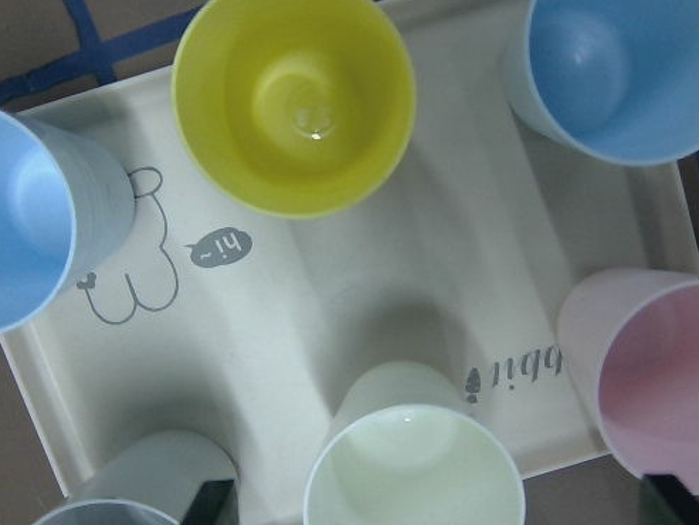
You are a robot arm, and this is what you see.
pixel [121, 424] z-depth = 31.4 centimetres
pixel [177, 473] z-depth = 26.9 centimetres
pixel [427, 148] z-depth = 28.6 centimetres
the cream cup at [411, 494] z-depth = 29.8 centimetres
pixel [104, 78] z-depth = 28.9 centimetres
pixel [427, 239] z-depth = 29.4 centimetres
